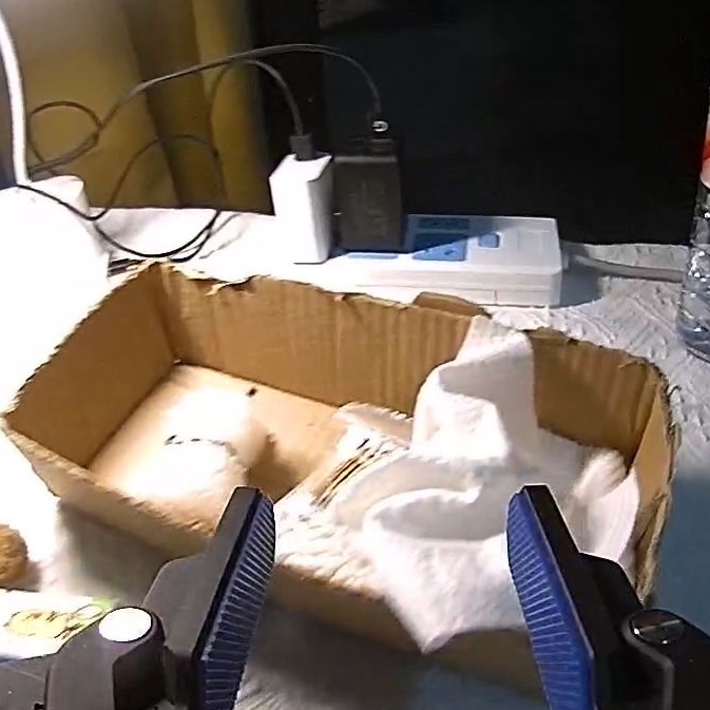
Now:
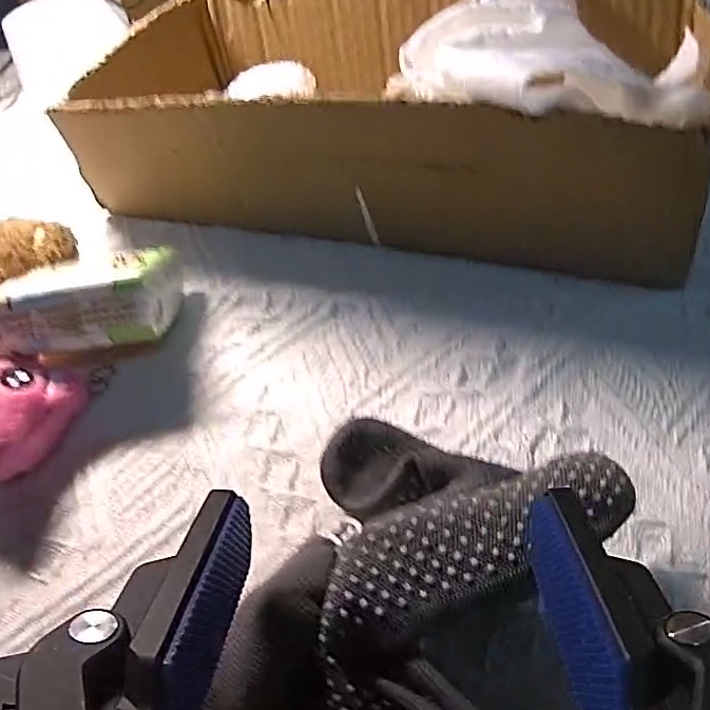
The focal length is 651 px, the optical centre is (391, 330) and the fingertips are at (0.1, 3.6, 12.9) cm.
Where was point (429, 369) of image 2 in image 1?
out of view
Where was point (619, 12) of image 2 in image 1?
[578, 378]
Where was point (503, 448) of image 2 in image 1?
out of view
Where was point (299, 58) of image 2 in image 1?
[250, 359]
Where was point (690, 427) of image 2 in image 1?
out of view
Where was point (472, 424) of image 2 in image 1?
out of view
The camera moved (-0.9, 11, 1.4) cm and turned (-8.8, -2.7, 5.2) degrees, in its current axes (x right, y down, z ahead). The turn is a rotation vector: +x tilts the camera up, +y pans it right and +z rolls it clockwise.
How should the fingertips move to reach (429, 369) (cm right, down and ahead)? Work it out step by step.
In image 1: out of view, so can't triangulate
Estimated depth ≈ 19.7 cm
Right of the camera = (x - centre x) · depth / focal length = (429 - 391) · 19.7 / 651 = 1.1 cm
Down from the camera = (y - centre y) · depth / focal length = (369 - 330) · 19.7 / 651 = 1.2 cm
Offset = (right, down, depth) - fingertips = (1.1, 1.2, 19.7) - (0.1, 3.6, 12.9) = (1.0, -2.4, 6.8) cm
Would the fingertips close on that exact spot? no
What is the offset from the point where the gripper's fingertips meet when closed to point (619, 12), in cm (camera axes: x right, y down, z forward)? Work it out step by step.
In image 1: (578, 378)
Lens distortion: too large to triangulate
Estimated depth ≈ 24.7 cm
Right of the camera ≈ 10.0 cm
Down from the camera ≈ -13.9 cm
Offset = (right, down, depth) - fingertips = (10.0, -13.9, 24.7) - (0.1, 3.6, 12.9) = (9.9, -17.5, 11.8) cm
Would the fingertips close on that exact spot? no
